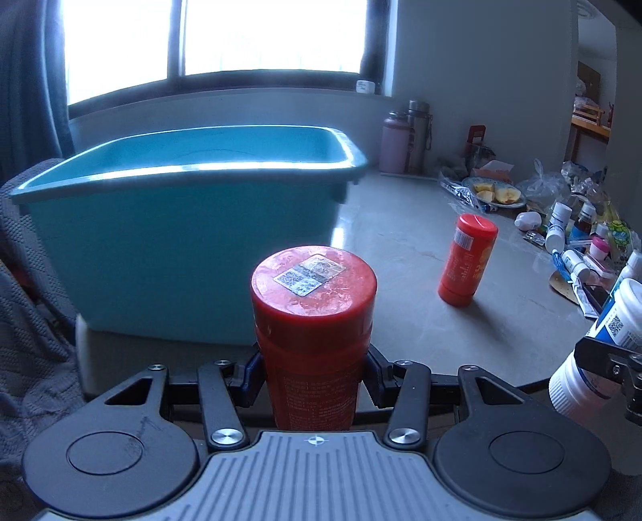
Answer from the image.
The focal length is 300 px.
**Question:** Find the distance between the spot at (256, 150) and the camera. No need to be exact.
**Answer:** Maybe 14 in.

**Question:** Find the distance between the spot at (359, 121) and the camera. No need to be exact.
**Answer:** Maybe 33 in.

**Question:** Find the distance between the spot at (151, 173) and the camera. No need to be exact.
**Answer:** Maybe 6 in.

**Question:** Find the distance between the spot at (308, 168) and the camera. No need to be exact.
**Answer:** Maybe 6 in.

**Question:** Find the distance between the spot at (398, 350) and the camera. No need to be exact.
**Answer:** Maybe 11 in.

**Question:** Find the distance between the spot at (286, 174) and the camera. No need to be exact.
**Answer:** Maybe 6 in.

